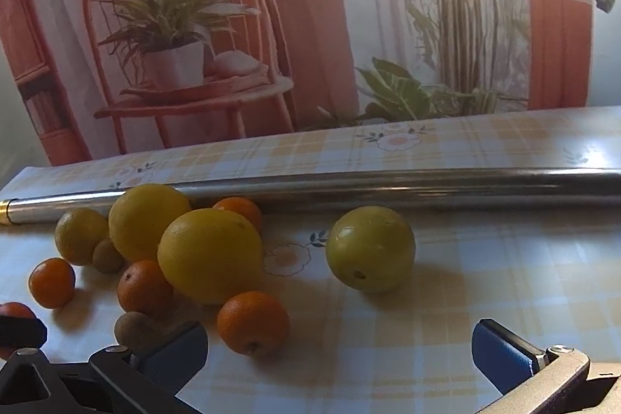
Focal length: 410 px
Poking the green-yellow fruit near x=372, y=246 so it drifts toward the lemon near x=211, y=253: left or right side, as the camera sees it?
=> Right
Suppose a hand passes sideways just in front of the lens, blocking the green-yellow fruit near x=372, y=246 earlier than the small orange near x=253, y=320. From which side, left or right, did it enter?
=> Right
